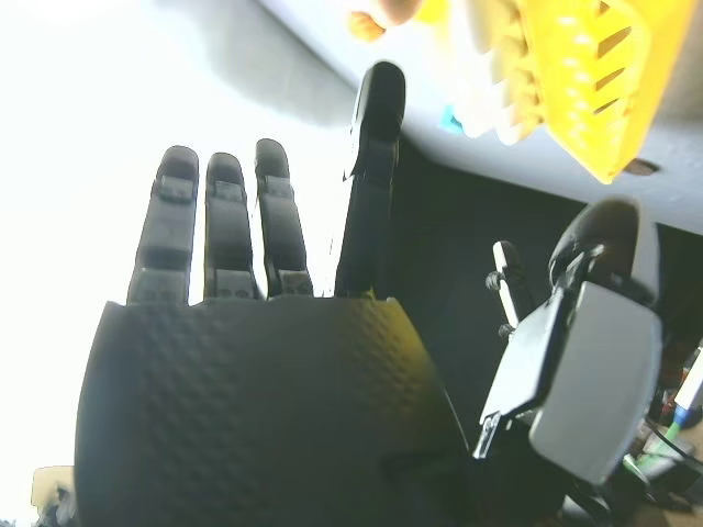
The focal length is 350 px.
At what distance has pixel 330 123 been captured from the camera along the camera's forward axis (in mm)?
594

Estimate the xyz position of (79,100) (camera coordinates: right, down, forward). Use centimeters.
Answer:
(-30.8, -19.4, 37.3)

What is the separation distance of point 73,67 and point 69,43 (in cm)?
2.4

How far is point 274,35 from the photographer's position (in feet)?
1.582

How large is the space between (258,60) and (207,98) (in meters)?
0.095

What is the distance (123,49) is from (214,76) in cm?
10.6

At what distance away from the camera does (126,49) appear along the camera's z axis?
384 mm

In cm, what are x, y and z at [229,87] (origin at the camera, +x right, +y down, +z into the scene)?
(-17.3, -25.7, 47.0)

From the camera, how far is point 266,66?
49.3cm

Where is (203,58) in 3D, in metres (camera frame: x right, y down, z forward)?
(-0.195, -0.278, 0.438)

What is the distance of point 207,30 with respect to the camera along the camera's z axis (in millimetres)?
429

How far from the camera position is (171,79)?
423 millimetres

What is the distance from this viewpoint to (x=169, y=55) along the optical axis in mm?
412

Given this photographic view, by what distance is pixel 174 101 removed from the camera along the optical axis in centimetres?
43.3

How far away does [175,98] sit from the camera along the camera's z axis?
0.432 m
